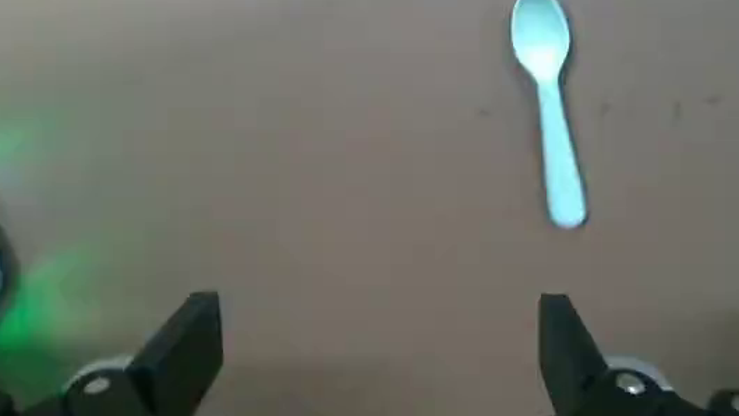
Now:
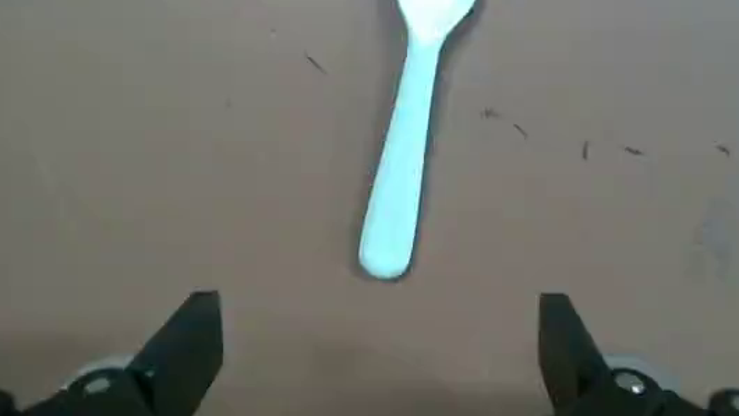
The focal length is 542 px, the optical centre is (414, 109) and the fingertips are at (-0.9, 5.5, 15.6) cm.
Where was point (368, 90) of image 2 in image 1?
[517, 117]
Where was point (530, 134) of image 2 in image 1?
[637, 111]
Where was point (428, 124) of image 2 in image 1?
[567, 127]
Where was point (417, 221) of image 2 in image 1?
[582, 188]
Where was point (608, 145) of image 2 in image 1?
[693, 100]
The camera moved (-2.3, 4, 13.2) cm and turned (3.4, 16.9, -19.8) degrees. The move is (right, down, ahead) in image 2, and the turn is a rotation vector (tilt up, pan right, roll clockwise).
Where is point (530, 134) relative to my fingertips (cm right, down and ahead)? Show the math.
Match in image 1: (637, 111)
Lens distortion: small
Corrected for the turn = (637, 111) rotated by (-3.4, -16.9, 19.8) degrees = (451, 186)
Shift in x = 451 - 530 = -79 px
Pixels from centre = 451 - 414 = 37 px
Depth = (focal length · move right - pixels from centre · move ahead) / shift = (542 · (-2.3) - 37 · 13.2) / (-79) = (-1246.6 - 488.4) / (-79) = -1735 / (-79) = 22.0 cm
Right of the camera = (x - centre x) · depth / focal length = (530 - 414) · 22.0 / 542 = 4.7 cm
Down from the camera = (y - centre y) · depth / focal length = (134 - 109) · 22.0 / 542 = 1.0 cm
From the fingertips = (right, down, depth) - fingertips = (4.7, 1.0, 22.0) - (-0.9, 5.5, 15.6) = (5.6, -4.5, 6.4) cm
Would closing now pinch that exact spot? no
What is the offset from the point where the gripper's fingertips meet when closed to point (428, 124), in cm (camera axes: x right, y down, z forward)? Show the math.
Match in image 1: (567, 127)
Lens distortion: small
Corrected for the turn = (567, 127) rotated by (-3.4, -16.9, 19.8) degrees = (387, 180)
Shift in y = 180 - 124 = 56 px
Pixels from centre = 180 - 109 = 71 px
Depth = (focal length · move down - pixels from centre · move ahead) / shift = (542 · 4 - 71 · 13.2) / 56 = (2168 - 937.2) / 56 = 1230.8 / 56 = 22.0 cm
Right of the camera = (x - centre x) · depth / focal length = (428 - 414) · 22.0 / 542 = 0.6 cm
Down from the camera = (y - centre y) · depth / focal length = (124 - 109) · 22.0 / 542 = 0.6 cm
From the fingertips = (right, down, depth) - fingertips = (0.6, 0.6, 22.0) - (-0.9, 5.5, 15.6) = (1.5, -4.9, 6.4) cm
Would closing now pinch that exact spot? no
